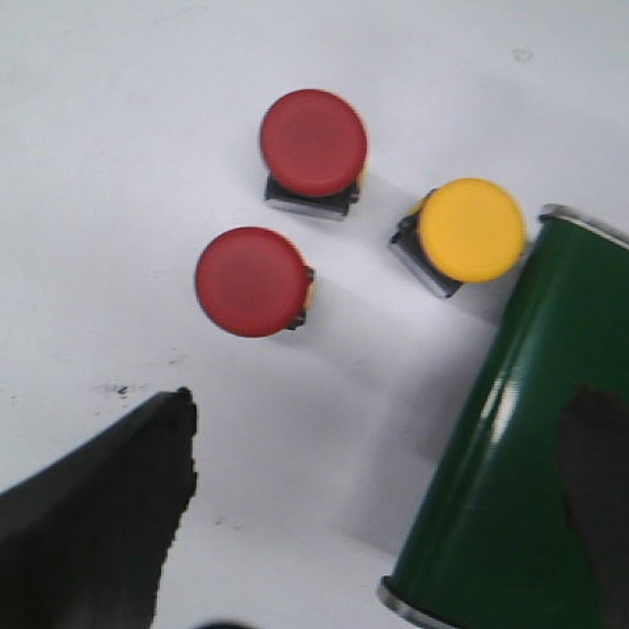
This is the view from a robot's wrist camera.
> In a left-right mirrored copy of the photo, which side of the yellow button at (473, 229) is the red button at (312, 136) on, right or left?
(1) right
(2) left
(1) right
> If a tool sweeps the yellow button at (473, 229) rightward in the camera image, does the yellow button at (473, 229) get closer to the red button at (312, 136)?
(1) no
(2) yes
(1) no
